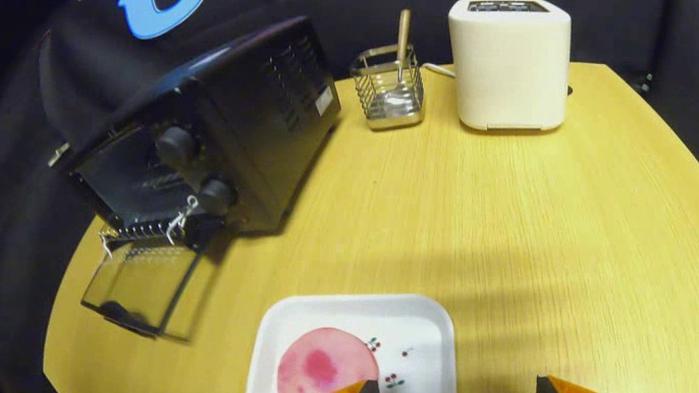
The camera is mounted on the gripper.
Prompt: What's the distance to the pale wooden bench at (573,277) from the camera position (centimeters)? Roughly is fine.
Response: Approx. 19 centimeters

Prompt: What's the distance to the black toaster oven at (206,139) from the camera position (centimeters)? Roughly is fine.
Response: Approx. 26 centimeters

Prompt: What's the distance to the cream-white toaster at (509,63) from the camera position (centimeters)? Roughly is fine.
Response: Approx. 28 centimeters

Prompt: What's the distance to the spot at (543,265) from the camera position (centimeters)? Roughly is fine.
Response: Approx. 21 centimeters

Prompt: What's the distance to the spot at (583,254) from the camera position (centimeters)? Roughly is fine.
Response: Approx. 20 centimeters

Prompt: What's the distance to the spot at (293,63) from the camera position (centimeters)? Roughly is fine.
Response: Approx. 36 centimeters

